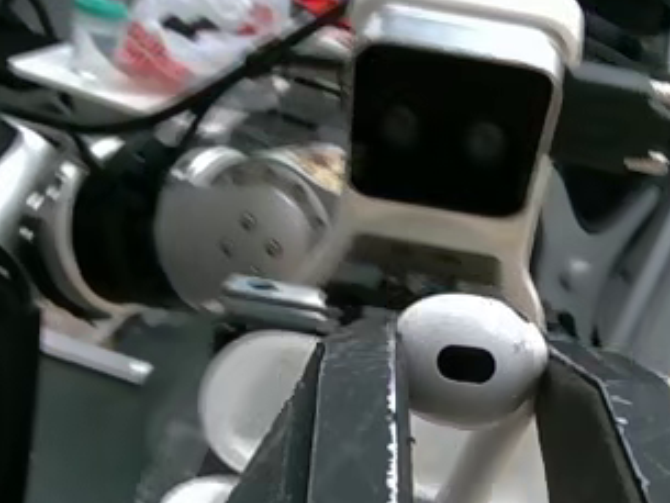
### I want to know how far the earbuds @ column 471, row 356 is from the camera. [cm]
Looks like 9.6 cm.

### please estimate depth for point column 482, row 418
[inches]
Roughly 3.9 in from the viewpoint.

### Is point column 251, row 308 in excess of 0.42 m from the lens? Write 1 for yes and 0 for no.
0

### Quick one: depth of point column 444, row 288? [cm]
Close to 18.4 cm.

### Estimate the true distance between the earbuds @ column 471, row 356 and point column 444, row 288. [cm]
8.8 cm or so.

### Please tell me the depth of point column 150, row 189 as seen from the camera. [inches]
11.8 in, roughly.

